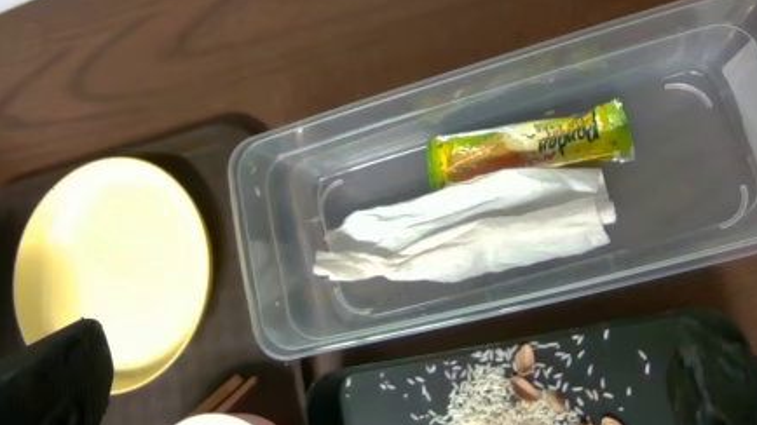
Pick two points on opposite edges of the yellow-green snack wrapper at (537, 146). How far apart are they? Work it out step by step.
True span: about 13.0 cm
Opposite edges: (429, 168), (628, 128)
Apparent span = sqrt((628 - 429)^2 + (168 - 128)^2) = 203 px
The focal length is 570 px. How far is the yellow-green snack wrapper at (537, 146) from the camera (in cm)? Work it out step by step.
Distance from the camera = focal length * true span / apparent span = 570 * 13.0 / 203 = 36.5 cm
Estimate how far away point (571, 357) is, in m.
0.36
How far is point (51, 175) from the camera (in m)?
0.50
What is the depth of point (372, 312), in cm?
40.2
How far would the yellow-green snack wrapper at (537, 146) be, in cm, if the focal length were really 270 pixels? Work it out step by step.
Distance from the camera = focal length * true span / apparent span = 270 * 13.0 / 203 = 17.3 cm
